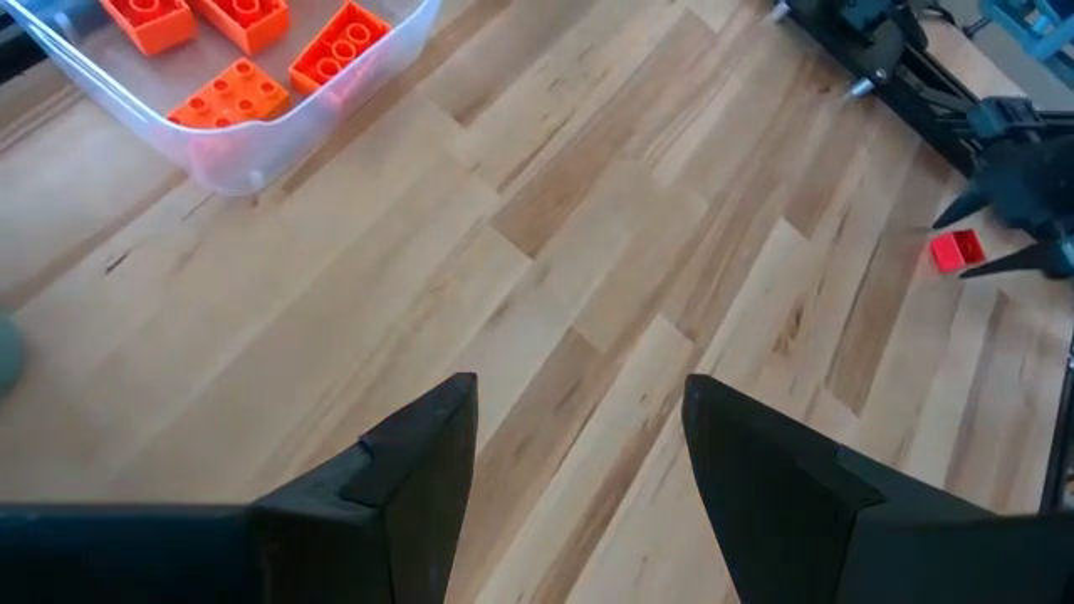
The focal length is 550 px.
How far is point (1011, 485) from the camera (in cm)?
43.9
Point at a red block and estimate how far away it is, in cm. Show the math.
Position in the image: (957, 249)
Endpoints: (933, 257), (979, 242)
Span in the image = sqrt((979 - 933)^2 + (257 - 242)^2) = 48 px
True span: about 4.4 cm
Distance from the camera = focal length * true span / span in the image = 550 * 4.4 / 48 = 50.4 cm
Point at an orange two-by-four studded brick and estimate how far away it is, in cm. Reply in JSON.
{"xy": [356, 27], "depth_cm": 32.8}
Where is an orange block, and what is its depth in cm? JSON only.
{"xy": [244, 98], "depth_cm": 29.7}
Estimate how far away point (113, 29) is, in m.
0.30
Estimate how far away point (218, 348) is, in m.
0.28
